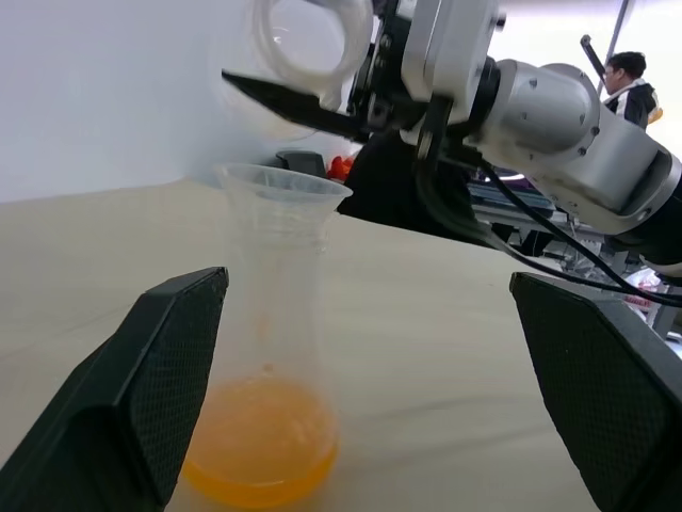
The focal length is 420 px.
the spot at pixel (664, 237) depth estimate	11 inches
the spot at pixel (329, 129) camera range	9 inches
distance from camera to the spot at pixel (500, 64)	9 inches
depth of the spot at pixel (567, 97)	9 inches
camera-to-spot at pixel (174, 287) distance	3 inches
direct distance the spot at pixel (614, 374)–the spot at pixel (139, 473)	3 inches
